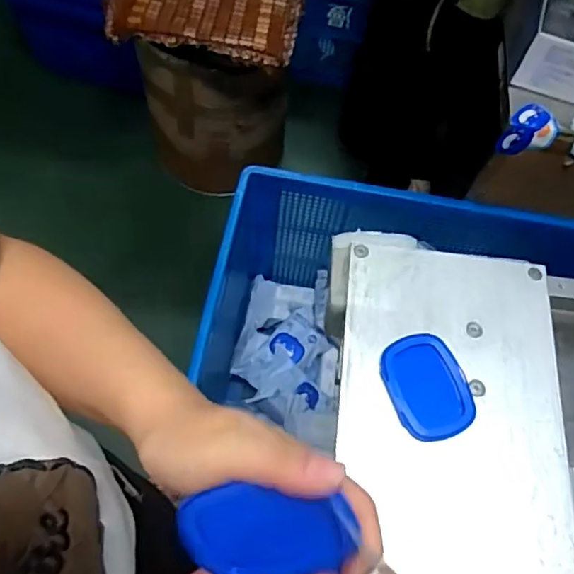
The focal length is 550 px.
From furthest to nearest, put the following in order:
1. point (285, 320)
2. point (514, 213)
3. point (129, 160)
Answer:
point (129, 160)
point (285, 320)
point (514, 213)

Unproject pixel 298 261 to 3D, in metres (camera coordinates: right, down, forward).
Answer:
(0.028, -0.066, 1.372)

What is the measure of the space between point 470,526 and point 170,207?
1499 millimetres

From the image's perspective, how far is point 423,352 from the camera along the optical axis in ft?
1.493

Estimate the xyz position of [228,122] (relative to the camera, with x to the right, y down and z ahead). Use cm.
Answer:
(-14.4, -40.5, 132.5)

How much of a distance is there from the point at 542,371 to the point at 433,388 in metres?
0.097

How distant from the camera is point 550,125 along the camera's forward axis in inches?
34.98

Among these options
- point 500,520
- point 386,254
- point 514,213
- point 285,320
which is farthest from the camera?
point 285,320

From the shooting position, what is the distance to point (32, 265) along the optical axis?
0.361 meters

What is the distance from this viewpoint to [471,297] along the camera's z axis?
1.590ft

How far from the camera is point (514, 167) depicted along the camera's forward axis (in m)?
0.973

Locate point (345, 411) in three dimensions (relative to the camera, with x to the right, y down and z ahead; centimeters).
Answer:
(4.7, 9.9, 45.0)

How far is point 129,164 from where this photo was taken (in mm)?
1856

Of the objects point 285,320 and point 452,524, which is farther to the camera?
point 285,320

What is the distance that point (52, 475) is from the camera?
0.807 feet

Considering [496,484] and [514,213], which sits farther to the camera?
[514,213]

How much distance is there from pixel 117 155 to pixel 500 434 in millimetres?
1757

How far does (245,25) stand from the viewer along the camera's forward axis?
3.765 ft

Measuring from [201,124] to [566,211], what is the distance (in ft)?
2.784

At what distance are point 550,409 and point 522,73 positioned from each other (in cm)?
66.9

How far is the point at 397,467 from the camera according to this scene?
44.0 centimetres

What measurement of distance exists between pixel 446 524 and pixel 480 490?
0.116ft

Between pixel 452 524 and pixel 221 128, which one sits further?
pixel 221 128
